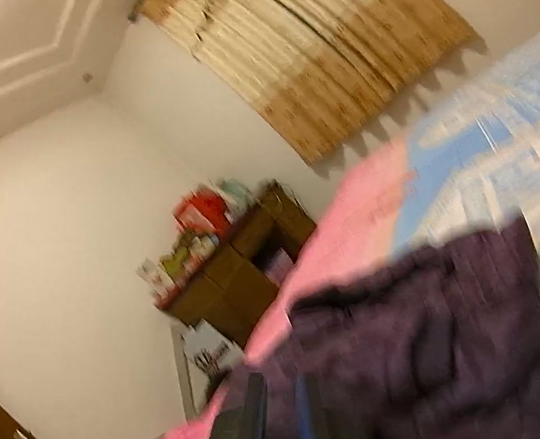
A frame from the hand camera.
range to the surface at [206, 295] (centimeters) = 188.0
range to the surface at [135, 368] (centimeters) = 181.0
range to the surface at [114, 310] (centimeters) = 191.6
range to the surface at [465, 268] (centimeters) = 30.7
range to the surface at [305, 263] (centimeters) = 94.0
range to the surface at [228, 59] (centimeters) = 220.0
